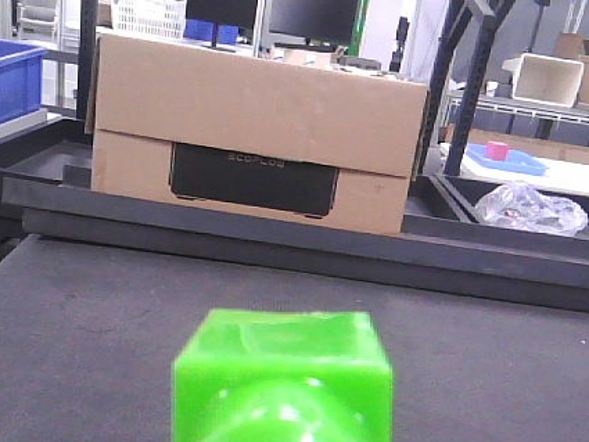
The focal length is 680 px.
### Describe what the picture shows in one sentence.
A bright green object sits in front of the camera over a dark surface, with a cardboard box, a clear plastic bag and shelves with bins and monitors behind it.

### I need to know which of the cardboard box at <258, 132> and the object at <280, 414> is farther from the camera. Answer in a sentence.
Between the cardboard box at <258, 132> and the object at <280, 414>, the greater distance from the camera belongs to the cardboard box.

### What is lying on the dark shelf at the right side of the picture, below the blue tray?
It is a crumpled clear plastic bag.

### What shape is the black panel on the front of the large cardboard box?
Roughly rectangular

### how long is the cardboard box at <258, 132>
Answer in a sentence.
A ruler laid along the cardboard box at <258, 132> would read about 45cm.

